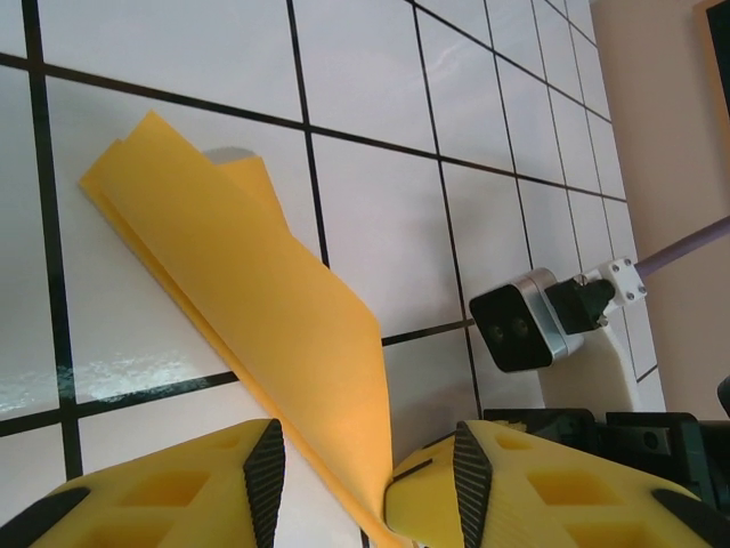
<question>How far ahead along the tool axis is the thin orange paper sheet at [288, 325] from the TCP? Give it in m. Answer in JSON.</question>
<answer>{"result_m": 0.064}</answer>
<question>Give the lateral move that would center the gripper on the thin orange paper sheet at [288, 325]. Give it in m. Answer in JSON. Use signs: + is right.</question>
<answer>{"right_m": -0.028}</answer>
